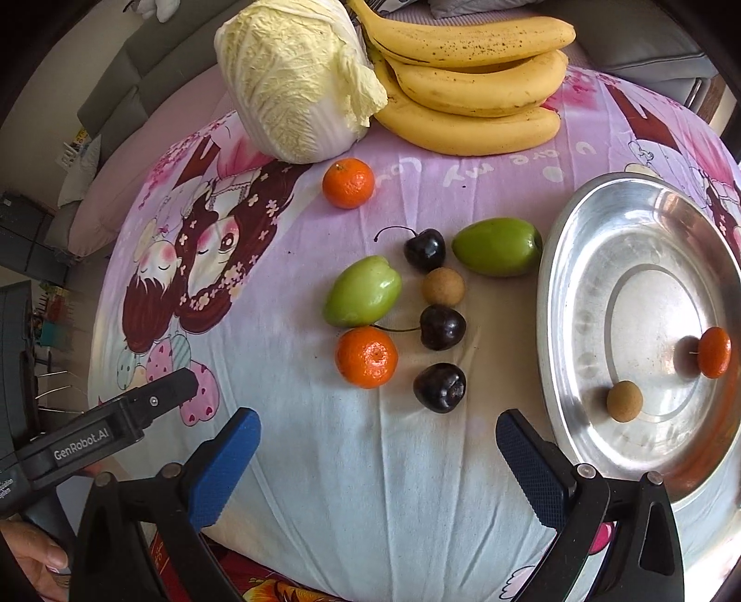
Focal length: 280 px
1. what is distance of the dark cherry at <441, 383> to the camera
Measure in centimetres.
roughly 15.2 centimeters
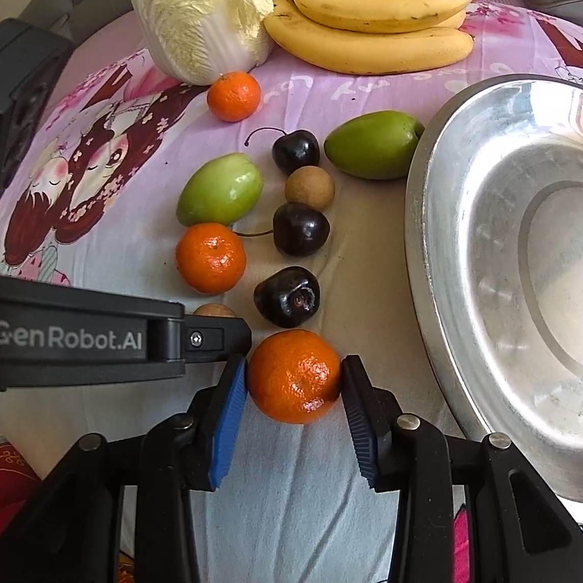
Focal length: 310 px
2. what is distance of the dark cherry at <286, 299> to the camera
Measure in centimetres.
roughly 13.4 centimeters
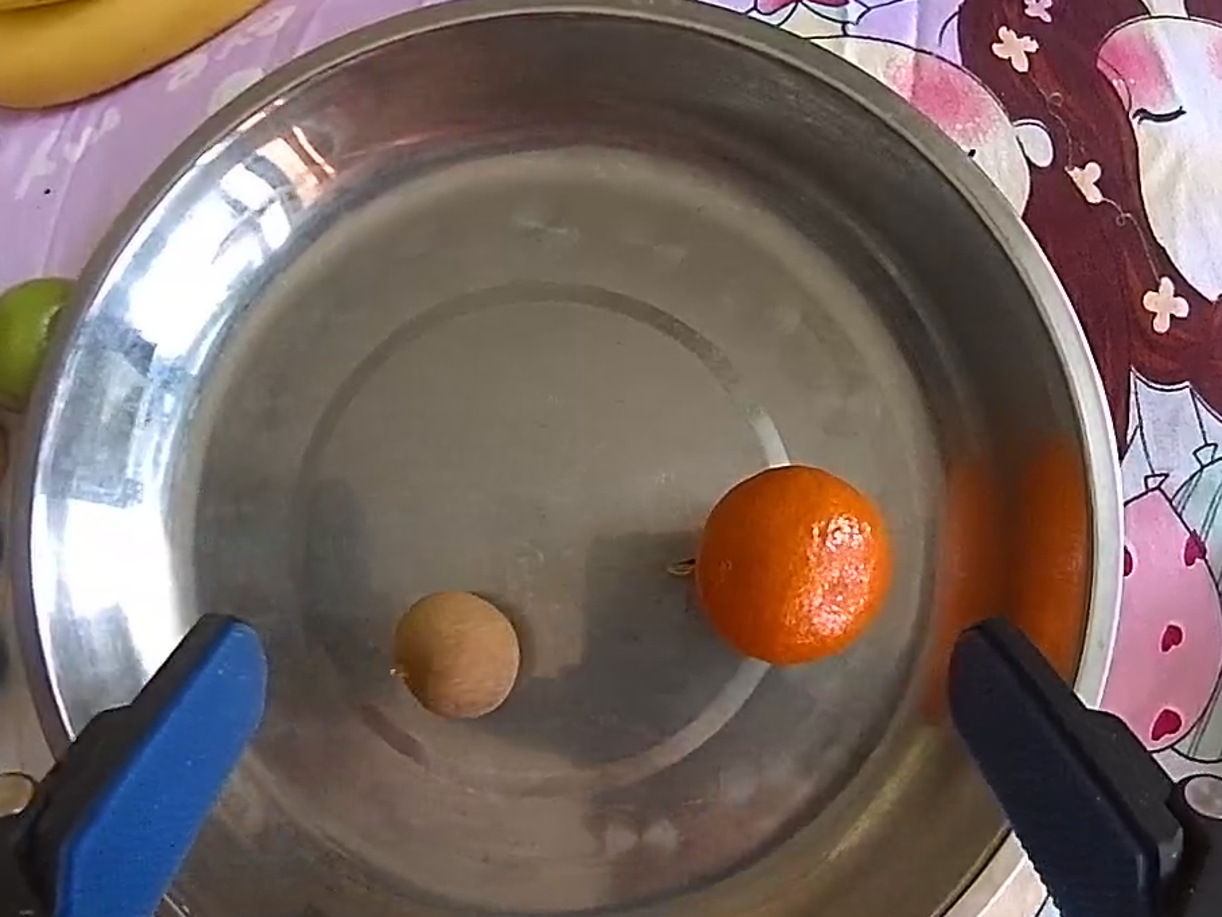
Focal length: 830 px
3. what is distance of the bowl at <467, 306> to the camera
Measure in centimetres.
roughly 19.5 centimeters
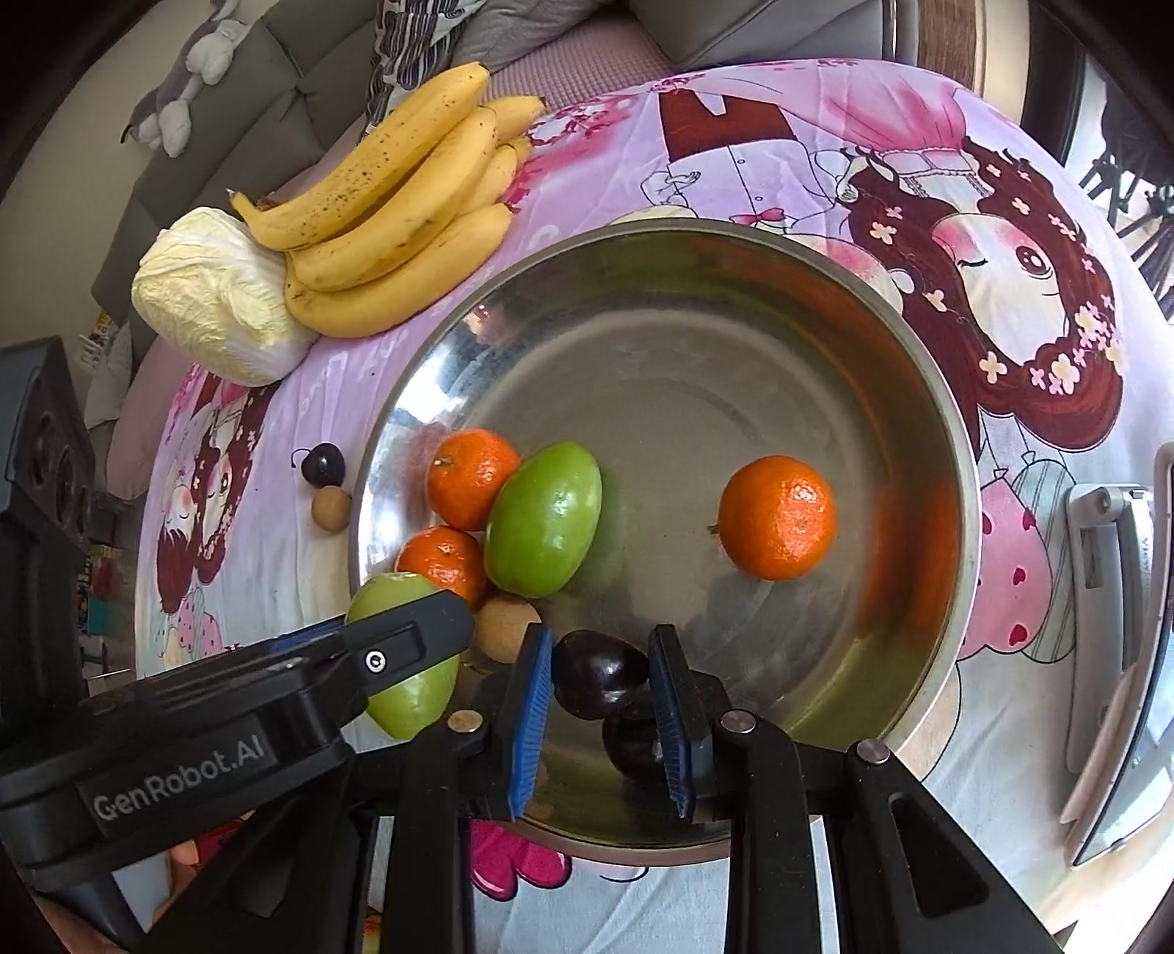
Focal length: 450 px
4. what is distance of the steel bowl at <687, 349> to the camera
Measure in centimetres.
roughly 17.4 centimeters
